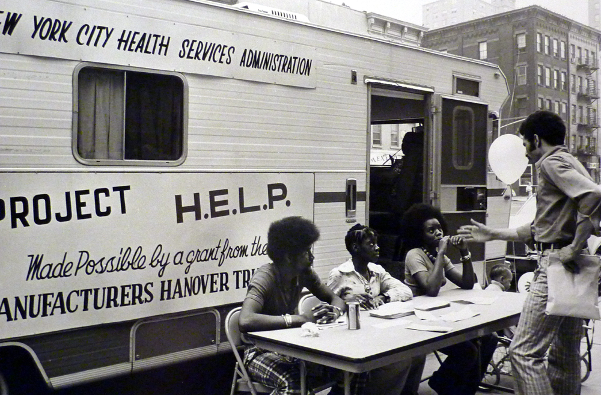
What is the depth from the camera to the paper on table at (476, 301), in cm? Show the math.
Opposite edges: (451, 300), (495, 301)
Actual size across the view ≈ 30.9 cm
Size in the image = √((495 − 451)² + (301 − 300)²) = 44 px
Focal length ≈ 590 px
Distance from the camera = focal length × actual size / size in the image = 590 × 30.9 / 44 = 414.3 cm
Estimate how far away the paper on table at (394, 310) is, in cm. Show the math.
Opposite edges: (369, 314), (413, 307)
Actual size across the view ≈ 27.9 cm
Size in the image = √((413 − 369)² + (314 − 307)²) = 45 px
Distance from the camera = focal length × actual size / size in the image = 590 × 27.9 / 45 = 365.8 cm
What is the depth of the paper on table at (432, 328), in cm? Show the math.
Opposite edges: (407, 326), (452, 330)
Actual size across the view ≈ 24.9 cm
Size in the image = √((452 − 407)² + (330 − 326)²) = 45 px
Distance from the camera = focal length × actual size / size in the image = 590 × 24.9 / 45 = 326.5 cm
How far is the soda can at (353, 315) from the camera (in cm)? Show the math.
Opposite edges: (352, 301), (353, 329)
Actual size across the view ≈ 15.6 cm
Size in the image = √((353 − 352)² + (329 − 301)²) = 28 px
Distance from the camera = focal length × actual size / size in the image = 590 × 15.6 / 28 = 328.7 cm
